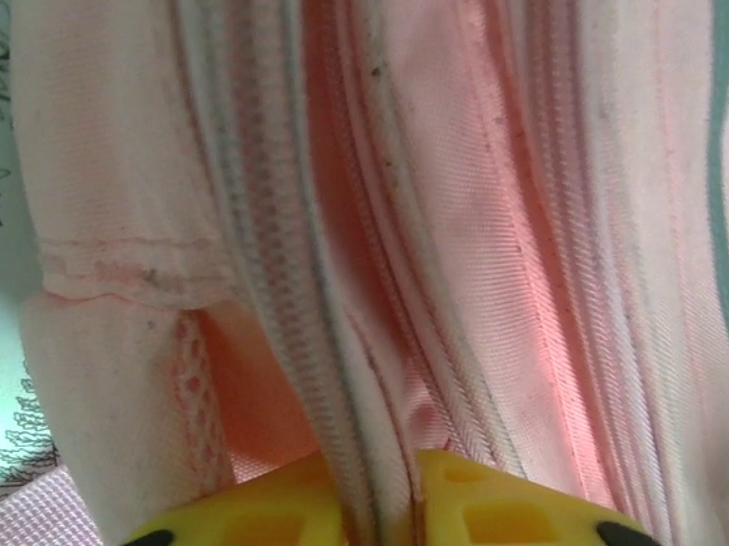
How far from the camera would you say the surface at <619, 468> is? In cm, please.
12.6 cm
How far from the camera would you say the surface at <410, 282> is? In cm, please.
9.1 cm
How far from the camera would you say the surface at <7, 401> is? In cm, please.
10.4 cm
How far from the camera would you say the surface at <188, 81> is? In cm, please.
6.4 cm
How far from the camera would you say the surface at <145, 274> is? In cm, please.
7.8 cm
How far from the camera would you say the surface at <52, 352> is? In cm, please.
8.1 cm
